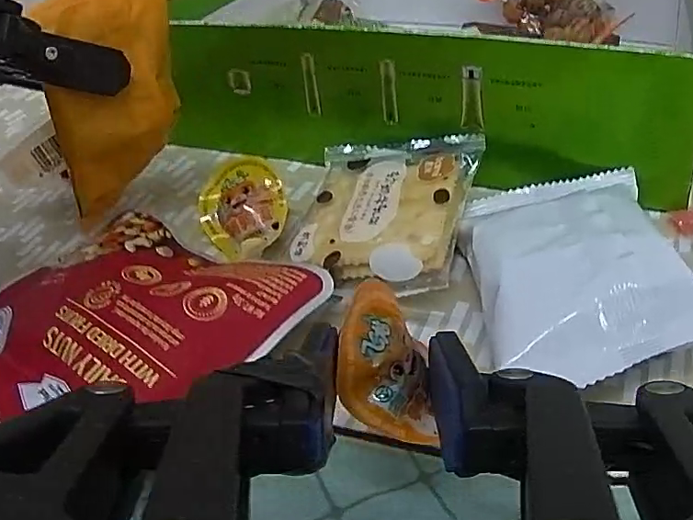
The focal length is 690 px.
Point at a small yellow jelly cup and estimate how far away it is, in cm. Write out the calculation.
Pixel: (244, 211)
Opposite edges: (208, 239), (278, 176)
Apparent size = sqrt((278 - 208)**2 + (239 - 176)**2) = 94 px
Real size ~ 3.7 cm
Depth = focal length * real size / apparent size = 690 * 3.7 / 94 = 27.2 cm
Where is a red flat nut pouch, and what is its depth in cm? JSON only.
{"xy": [145, 322], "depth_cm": 20.7}
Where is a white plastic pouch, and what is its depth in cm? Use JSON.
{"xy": [586, 276], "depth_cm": 20.0}
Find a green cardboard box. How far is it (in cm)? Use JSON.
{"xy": [439, 92], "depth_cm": 28.0}
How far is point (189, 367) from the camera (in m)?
0.194
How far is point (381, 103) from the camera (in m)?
0.293
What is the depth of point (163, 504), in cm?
6.1
